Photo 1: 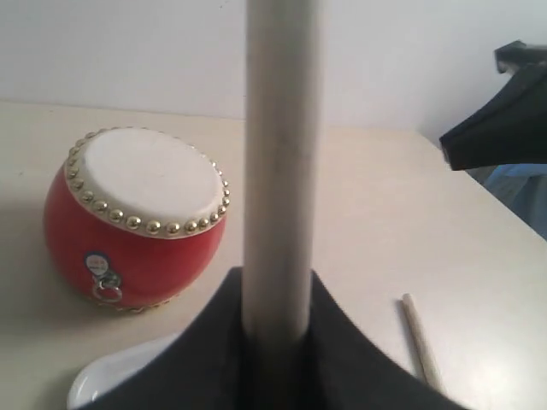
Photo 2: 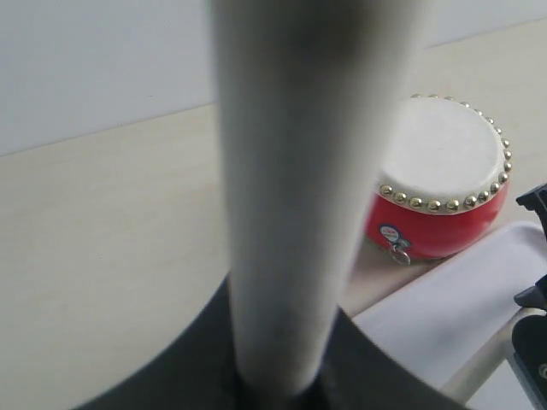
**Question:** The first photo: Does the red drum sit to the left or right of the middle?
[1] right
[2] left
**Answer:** 2

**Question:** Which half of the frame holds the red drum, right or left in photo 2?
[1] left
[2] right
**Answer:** 2

